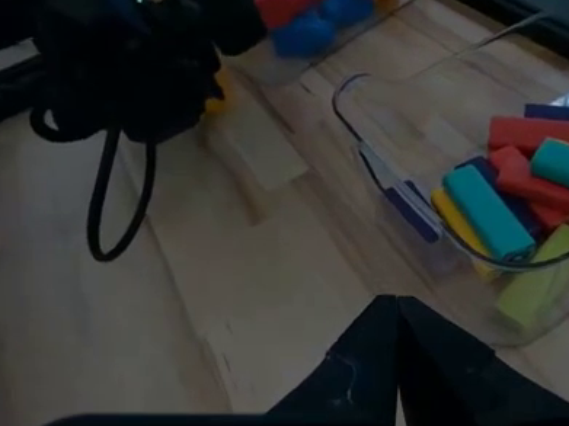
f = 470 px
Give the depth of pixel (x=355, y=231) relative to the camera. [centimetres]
34.3 cm from the camera.
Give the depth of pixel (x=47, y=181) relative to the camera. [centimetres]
49.0 cm from the camera.
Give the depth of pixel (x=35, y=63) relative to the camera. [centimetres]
62.5 cm from the camera.
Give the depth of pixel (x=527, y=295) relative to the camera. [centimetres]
25.5 cm from the camera.
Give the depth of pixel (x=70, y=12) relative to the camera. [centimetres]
24.9 cm from the camera.
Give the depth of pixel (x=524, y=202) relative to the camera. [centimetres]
29.5 cm from the camera.
